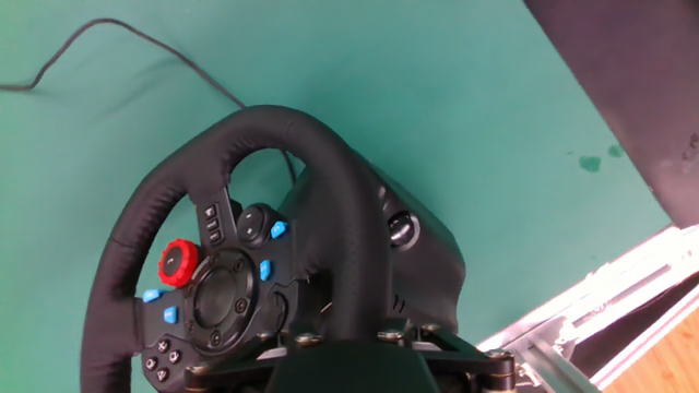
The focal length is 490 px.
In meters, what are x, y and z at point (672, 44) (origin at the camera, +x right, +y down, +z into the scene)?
(0.303, -0.152, 0.469)

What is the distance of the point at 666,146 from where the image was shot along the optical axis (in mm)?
493

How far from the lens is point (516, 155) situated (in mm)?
496

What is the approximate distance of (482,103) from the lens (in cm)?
49.0

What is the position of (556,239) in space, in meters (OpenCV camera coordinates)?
(0.207, 0.037, 0.506)

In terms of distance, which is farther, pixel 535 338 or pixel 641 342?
pixel 641 342

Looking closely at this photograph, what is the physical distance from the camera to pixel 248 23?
0.48 metres

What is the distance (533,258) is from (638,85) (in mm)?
196

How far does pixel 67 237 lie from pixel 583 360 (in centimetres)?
55.2

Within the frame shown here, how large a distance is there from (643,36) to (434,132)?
0.21 meters

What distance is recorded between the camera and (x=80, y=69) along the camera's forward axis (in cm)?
47.9

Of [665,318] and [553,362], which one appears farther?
[665,318]

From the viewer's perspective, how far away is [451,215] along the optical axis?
1.642 feet

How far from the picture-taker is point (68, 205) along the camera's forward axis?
48.8cm

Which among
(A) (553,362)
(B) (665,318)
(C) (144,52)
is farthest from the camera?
(B) (665,318)

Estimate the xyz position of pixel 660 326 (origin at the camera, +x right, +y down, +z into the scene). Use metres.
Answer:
(0.335, 0.135, 0.540)

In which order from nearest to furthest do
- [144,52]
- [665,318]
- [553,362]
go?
[553,362] < [144,52] < [665,318]

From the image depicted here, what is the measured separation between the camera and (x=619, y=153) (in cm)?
49.8

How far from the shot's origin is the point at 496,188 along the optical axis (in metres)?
0.50

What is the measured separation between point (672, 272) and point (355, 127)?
0.36 meters

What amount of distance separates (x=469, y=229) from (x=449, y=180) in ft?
0.18

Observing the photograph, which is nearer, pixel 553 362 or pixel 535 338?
pixel 553 362

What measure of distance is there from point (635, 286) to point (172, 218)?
0.48 meters
